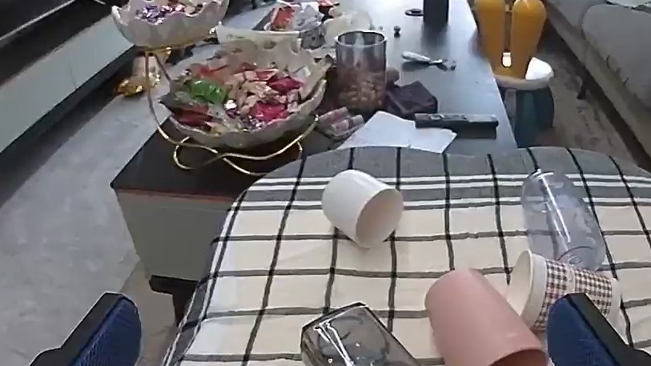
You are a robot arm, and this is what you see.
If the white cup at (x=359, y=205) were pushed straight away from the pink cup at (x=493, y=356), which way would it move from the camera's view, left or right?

left

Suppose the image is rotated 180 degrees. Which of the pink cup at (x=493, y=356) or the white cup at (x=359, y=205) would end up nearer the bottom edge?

the white cup

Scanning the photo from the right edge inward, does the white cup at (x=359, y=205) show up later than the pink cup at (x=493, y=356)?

yes

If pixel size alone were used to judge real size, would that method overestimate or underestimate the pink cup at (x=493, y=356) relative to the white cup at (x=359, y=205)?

overestimate

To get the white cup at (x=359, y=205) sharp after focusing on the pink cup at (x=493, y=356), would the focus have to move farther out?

yes

